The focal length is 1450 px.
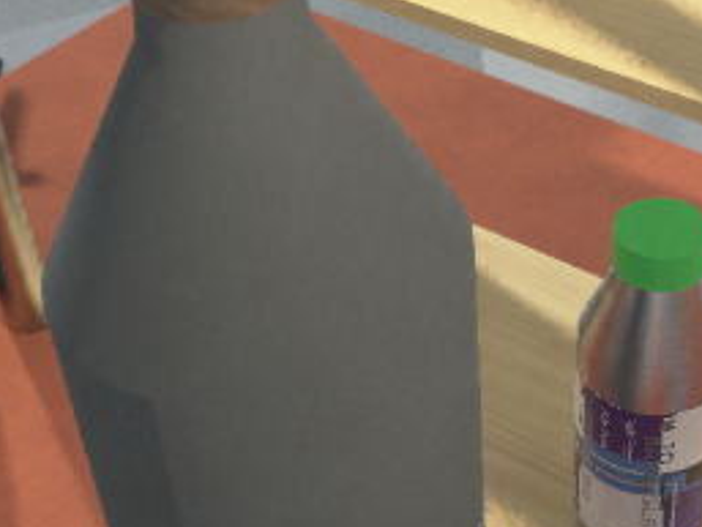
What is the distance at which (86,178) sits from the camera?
0.915 ft

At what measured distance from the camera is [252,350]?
0.264 metres

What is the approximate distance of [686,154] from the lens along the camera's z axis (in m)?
0.700

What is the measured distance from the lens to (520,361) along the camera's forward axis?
59.1cm

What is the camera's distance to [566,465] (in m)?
0.546
